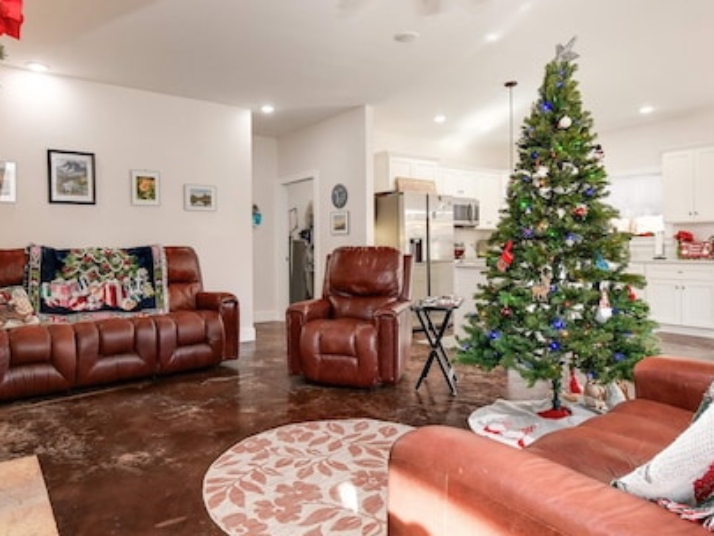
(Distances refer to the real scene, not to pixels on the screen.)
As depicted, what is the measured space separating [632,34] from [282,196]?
4.43 meters

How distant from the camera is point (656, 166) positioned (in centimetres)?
637

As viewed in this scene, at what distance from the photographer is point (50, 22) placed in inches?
120

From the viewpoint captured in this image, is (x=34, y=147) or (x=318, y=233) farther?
(x=318, y=233)

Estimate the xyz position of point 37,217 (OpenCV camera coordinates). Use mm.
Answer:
(-2840, -448, 3994)

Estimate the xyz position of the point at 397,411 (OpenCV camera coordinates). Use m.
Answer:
(0.24, 0.88, 3.02)

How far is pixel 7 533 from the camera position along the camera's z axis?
117 cm

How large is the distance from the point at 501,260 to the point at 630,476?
2.04 m

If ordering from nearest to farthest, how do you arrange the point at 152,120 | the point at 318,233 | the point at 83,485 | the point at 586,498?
1. the point at 586,498
2. the point at 83,485
3. the point at 152,120
4. the point at 318,233

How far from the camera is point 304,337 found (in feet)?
11.5

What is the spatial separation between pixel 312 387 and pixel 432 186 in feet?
12.3

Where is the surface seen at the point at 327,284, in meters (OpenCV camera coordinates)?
(-0.27, 0.14, 4.09)

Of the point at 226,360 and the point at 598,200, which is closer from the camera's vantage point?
the point at 598,200

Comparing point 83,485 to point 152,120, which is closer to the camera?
point 83,485

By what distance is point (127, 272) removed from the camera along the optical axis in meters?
4.00

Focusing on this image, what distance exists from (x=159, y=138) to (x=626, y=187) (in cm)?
603

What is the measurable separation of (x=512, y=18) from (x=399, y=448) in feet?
10.5

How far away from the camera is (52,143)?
4046 mm

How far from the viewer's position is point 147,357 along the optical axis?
3530 millimetres

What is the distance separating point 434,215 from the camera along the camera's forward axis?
614 cm

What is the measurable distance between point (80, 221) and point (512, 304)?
3786 millimetres

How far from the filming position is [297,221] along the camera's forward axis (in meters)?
6.57

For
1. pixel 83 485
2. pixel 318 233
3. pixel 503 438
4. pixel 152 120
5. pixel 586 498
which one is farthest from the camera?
pixel 318 233
